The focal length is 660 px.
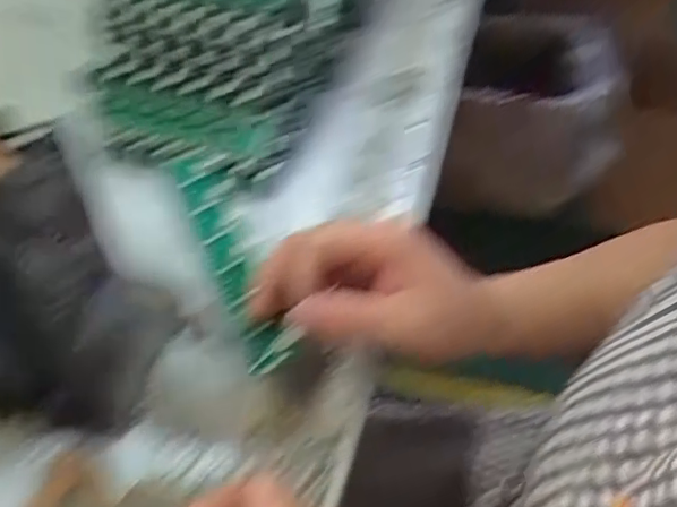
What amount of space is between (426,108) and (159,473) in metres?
0.334

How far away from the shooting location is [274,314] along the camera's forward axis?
337 mm

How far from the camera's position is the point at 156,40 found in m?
0.445

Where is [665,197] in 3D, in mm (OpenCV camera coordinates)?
(587, -101, 1187)

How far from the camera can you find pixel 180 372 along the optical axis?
1.158 feet

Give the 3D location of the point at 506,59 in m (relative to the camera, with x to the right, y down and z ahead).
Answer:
(0.291, -0.336, 1.144)

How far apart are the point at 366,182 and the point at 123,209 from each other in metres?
0.164

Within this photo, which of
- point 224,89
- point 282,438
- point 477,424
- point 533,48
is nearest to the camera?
point 282,438

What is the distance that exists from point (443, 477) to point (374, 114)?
0.933 ft

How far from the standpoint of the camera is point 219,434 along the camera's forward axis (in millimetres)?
350

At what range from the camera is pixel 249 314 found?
0.337 metres

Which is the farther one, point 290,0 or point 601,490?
point 290,0

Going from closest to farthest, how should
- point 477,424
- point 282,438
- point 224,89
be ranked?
point 282,438 → point 224,89 → point 477,424

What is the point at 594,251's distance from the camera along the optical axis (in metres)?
0.433

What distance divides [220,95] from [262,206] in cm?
7.9

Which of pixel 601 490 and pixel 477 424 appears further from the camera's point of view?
pixel 477 424

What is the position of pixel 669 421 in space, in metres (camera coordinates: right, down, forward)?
(0.130, 0.066, 0.259)

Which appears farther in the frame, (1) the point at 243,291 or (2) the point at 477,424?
(2) the point at 477,424

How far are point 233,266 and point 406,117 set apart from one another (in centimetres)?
22.9

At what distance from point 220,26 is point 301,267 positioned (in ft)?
0.673

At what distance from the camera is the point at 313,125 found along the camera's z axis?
1.578 feet

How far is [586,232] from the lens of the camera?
1178mm

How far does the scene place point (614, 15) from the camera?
1256 mm
